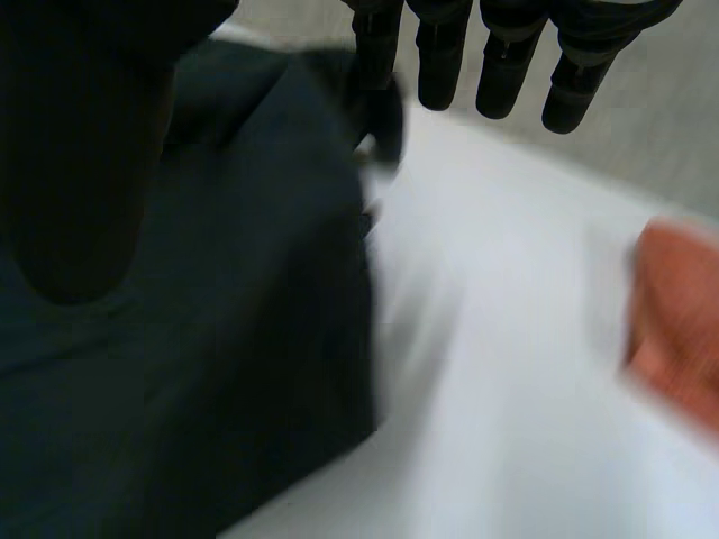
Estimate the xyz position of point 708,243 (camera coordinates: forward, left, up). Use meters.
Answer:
(0.417, -0.335, 0.022)

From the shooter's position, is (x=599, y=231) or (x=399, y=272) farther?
(x=599, y=231)

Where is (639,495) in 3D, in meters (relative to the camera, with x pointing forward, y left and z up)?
(0.249, -0.161, -0.130)

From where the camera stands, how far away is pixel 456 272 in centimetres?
36.2

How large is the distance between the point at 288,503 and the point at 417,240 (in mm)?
239

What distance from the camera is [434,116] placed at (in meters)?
0.66

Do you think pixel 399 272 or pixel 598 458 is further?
pixel 399 272

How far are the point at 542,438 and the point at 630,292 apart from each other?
233 mm

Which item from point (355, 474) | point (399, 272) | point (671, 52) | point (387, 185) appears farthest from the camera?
point (671, 52)

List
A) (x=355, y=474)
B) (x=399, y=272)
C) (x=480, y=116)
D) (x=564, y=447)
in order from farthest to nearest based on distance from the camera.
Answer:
(x=480, y=116) > (x=399, y=272) > (x=564, y=447) > (x=355, y=474)

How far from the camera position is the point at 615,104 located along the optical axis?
1.948ft

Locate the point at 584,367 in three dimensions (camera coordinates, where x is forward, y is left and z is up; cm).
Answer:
(31.8, -16.6, -7.4)

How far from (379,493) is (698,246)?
1.268ft

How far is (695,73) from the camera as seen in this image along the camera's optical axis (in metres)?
0.55

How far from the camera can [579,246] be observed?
1.517 ft

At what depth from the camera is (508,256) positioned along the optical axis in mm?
404

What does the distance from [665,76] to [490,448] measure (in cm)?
56.5

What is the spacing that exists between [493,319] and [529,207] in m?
0.22

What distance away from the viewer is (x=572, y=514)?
8.95 inches

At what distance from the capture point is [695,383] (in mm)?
294

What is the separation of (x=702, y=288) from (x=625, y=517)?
0.666 ft

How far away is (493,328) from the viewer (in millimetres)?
322

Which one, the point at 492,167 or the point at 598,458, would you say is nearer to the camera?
the point at 598,458
